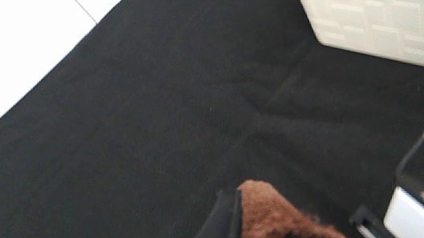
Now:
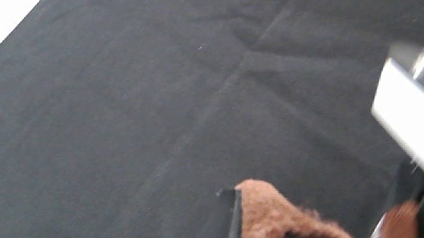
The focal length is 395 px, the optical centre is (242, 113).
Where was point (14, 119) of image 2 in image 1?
[25, 174]
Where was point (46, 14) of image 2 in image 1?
[65, 74]
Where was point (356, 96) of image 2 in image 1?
[363, 160]
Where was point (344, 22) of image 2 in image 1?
[349, 89]
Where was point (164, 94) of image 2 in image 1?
[174, 153]
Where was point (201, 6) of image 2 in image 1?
[213, 70]
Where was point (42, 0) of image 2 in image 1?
[62, 61]
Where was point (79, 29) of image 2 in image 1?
[95, 89]
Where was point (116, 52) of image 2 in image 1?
[129, 111]
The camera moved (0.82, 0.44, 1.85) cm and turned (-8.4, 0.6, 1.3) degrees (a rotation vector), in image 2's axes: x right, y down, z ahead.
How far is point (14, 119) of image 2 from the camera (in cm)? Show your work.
Same point in image 1: (25, 174)
Lens distortion: small
Without the rotation = (25, 174) rotated by (8.4, -0.6, -1.3) degrees = (23, 121)
Disparity in x = 23 - 14 = 9 px, too small to triangulate
Depth ≈ 83.3 cm
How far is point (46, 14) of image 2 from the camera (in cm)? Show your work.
Same point in image 1: (65, 74)
Lens distortion: small
Without the rotation = (65, 74) rotated by (8.4, -0.6, -1.3) degrees = (54, 18)
Disparity in x = 54 - 46 = 8 px, too small to triangulate
Depth ≈ 94.2 cm
